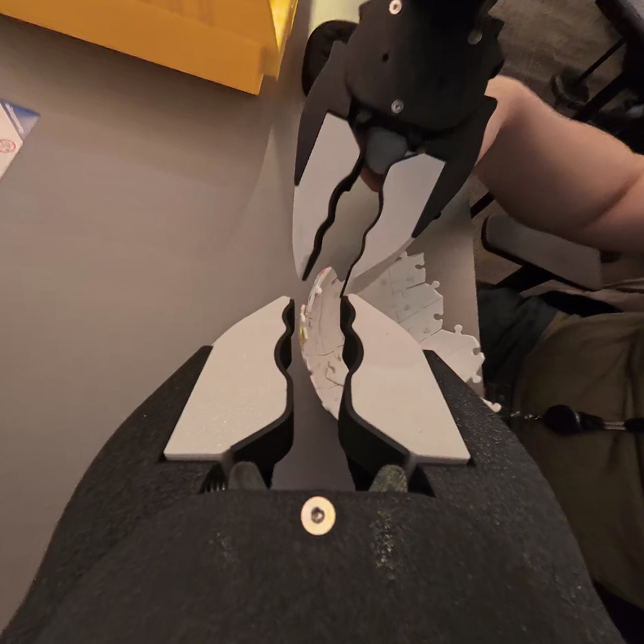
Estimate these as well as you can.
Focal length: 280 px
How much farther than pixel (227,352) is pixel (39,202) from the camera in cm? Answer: around 12.1 cm
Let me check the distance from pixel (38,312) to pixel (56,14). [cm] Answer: around 25.0 cm
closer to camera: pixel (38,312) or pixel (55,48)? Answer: pixel (38,312)
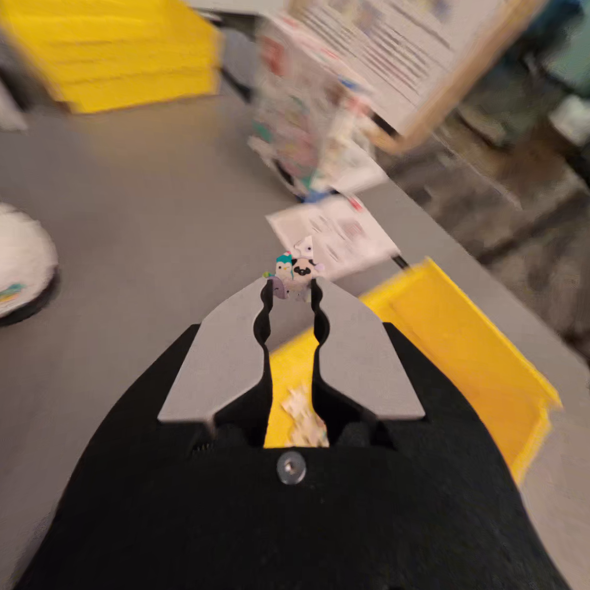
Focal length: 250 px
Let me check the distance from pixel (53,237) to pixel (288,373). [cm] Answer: around 35.7 cm
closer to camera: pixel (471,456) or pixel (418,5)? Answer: pixel (471,456)
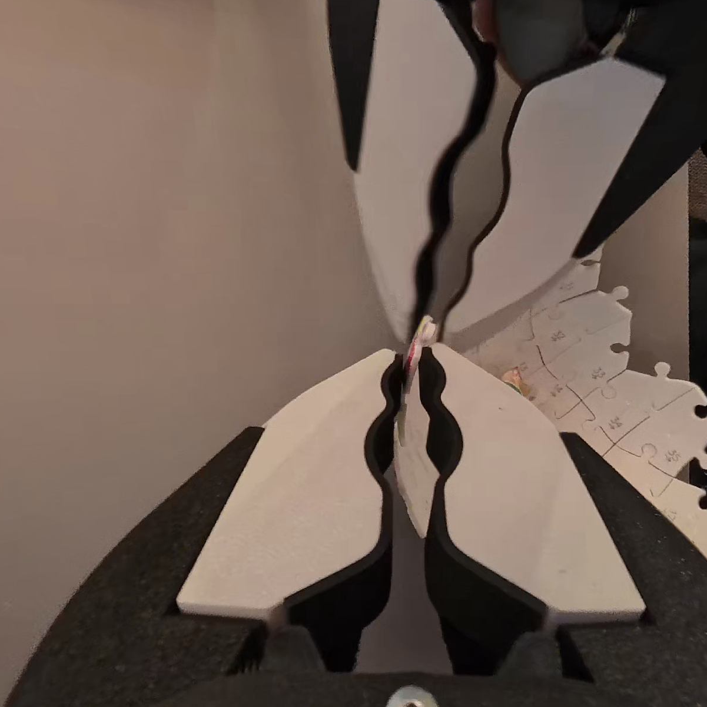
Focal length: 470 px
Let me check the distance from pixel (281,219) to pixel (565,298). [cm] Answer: around 12.0 cm
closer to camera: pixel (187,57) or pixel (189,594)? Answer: pixel (189,594)
